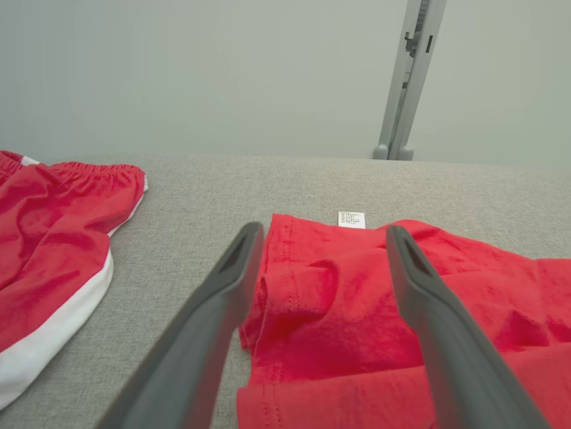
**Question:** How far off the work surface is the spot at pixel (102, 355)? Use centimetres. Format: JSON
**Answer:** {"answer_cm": 0.0}

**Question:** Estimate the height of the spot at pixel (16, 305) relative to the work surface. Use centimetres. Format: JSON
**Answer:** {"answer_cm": 2.0}

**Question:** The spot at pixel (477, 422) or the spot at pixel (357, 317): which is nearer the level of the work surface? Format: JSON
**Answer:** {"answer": "spot at pixel (357, 317)"}

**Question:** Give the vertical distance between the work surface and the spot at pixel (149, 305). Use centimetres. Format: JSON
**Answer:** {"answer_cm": 0.0}

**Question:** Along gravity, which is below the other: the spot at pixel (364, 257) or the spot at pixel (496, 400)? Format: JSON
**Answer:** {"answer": "spot at pixel (364, 257)"}

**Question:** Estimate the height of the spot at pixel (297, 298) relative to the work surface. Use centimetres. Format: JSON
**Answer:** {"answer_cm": 4.9}

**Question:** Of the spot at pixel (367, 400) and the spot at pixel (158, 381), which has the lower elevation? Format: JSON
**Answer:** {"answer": "spot at pixel (367, 400)"}

